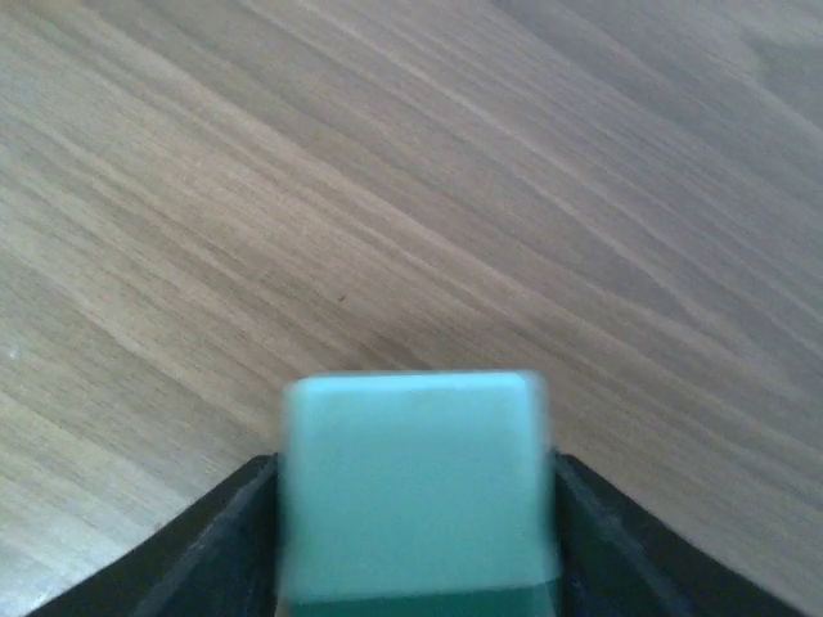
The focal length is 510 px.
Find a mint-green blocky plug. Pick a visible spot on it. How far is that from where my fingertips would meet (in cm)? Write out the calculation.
Where the fingertips would meet: pixel (416, 483), depth ~ 9.6 cm
Mint-green blocky plug: pixel (418, 474), depth ~ 8.1 cm
Ahead = object depth - fingertip depth = 8.1 - 9.6 = -1.5 cm
Right of the fingertips ~ 0.0 cm
Down from the fingertips ~ -0.6 cm
Total distance = sqrt(ahead**2 + right**2 + down**2) = sqrt((-1.5)**2 + 0.0**2 + (-0.6)**2) = 1.6 cm
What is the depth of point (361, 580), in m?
0.078
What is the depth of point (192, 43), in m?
0.109
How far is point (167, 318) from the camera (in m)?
0.101
